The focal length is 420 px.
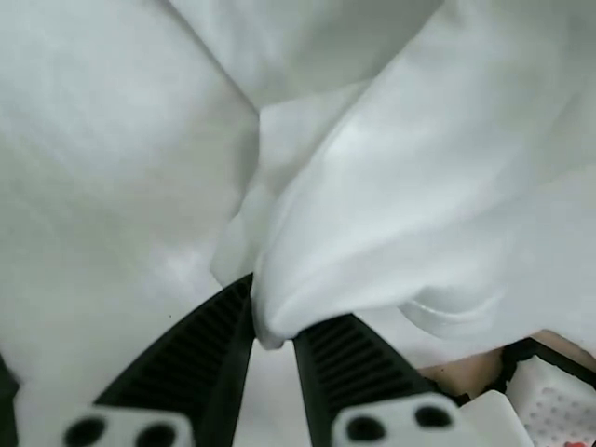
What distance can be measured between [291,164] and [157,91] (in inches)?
1.93

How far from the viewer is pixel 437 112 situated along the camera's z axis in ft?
0.437

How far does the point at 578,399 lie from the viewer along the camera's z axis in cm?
20.6

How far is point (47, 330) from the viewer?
7.01 inches

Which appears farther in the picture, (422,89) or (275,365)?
(275,365)

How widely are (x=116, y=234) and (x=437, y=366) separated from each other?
0.535ft

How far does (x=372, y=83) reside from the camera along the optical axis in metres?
0.131

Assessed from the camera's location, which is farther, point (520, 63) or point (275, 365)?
point (275, 365)

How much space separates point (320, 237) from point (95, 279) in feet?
0.327

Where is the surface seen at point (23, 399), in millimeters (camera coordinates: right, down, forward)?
(-129, 83, 197)

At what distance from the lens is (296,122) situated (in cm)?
13.6

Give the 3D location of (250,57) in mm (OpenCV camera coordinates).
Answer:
(-15, -52, 132)

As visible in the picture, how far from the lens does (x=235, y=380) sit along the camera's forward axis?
0.102 meters

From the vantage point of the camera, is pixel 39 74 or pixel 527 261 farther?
pixel 527 261

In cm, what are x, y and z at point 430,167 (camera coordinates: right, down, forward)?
(4.3, -1.8, 13.7)

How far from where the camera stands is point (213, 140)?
0.145m

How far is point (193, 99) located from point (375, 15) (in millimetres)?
63

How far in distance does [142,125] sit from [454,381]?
19.4 centimetres

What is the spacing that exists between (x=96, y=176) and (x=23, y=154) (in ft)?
0.077

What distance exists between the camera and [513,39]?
0.434ft

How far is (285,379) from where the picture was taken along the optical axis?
0.203 m
